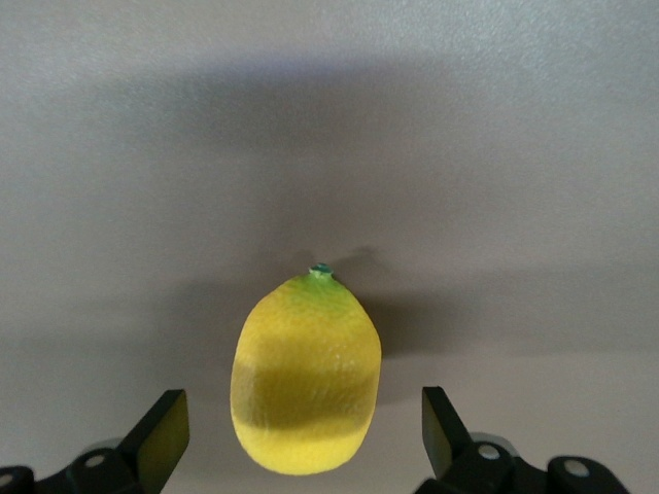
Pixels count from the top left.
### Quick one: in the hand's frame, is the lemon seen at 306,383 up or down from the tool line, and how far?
About 0.6 in up.

